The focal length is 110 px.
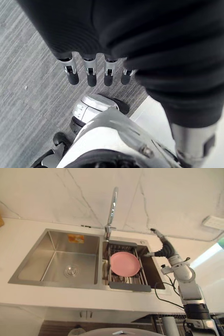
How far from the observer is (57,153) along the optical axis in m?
0.467

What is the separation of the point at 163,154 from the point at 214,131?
4.0 centimetres

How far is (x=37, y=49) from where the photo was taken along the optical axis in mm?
538

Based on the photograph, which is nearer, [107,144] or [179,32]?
[179,32]

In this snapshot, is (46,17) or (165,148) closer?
(46,17)

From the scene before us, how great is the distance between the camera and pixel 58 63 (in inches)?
21.37

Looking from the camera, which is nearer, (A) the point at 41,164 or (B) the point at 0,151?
(A) the point at 41,164

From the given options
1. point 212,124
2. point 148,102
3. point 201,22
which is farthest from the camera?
point 148,102

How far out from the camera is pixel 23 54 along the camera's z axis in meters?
0.537

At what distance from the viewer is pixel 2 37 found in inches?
20.88

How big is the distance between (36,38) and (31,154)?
55.9cm

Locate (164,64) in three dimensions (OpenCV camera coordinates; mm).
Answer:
(28, -10, 61)

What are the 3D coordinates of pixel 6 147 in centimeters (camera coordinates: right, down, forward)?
(-52.1, 31.1, 56.3)

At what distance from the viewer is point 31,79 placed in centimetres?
54.2

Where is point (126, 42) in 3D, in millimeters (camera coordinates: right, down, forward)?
(8, -23, 66)

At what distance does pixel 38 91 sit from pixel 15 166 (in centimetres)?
43.2

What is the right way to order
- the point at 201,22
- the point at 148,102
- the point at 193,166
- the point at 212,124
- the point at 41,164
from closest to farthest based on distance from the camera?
the point at 201,22 < the point at 212,124 < the point at 193,166 < the point at 41,164 < the point at 148,102

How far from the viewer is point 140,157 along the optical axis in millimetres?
72

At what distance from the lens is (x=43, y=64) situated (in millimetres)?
541

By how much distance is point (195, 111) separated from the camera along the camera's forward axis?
0.066 metres

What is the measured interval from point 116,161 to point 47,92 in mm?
558

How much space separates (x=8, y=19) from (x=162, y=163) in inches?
29.58

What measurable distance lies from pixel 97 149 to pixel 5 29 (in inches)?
27.84
